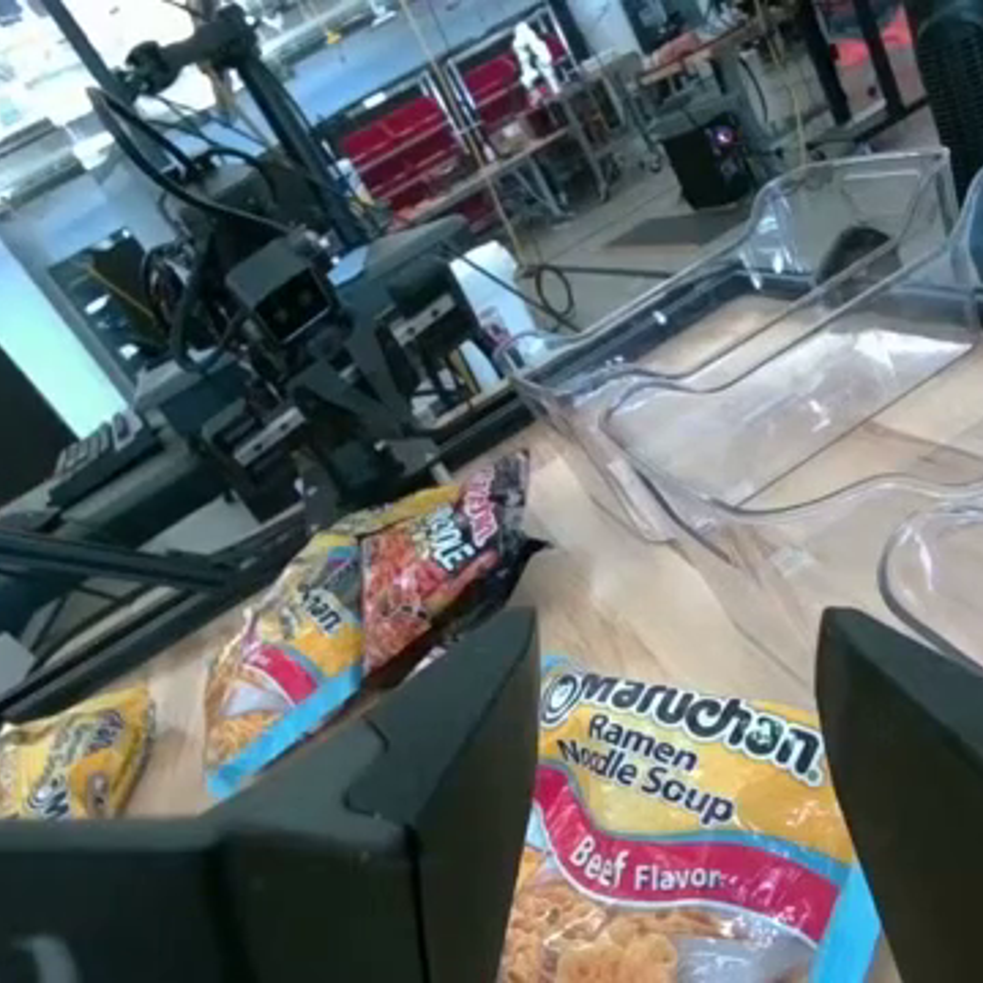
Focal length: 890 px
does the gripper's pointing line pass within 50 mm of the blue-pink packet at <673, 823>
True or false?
False
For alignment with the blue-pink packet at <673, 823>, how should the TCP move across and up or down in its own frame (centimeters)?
Move 0.7 cm to the right and 10.0 cm down.
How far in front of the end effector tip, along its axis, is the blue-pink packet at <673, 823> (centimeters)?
The blue-pink packet at <673, 823> is 8.6 cm ahead.
